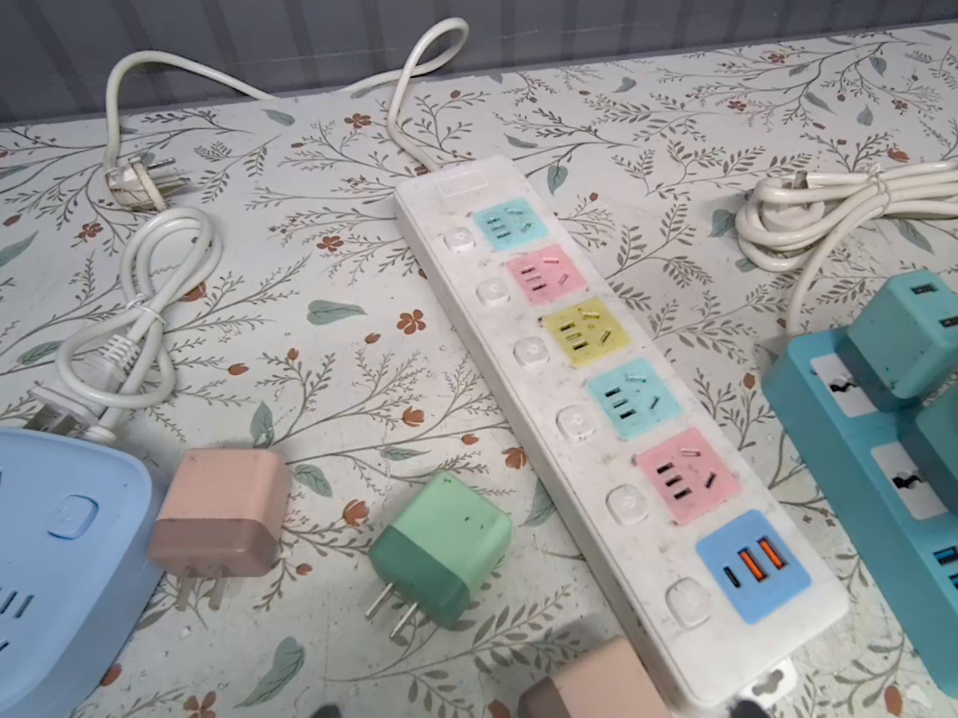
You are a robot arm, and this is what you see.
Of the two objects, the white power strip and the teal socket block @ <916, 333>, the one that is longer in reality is the white power strip.
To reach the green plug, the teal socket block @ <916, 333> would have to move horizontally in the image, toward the left.
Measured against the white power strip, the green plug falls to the left in the image.
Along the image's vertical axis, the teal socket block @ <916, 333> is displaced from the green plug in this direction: up.
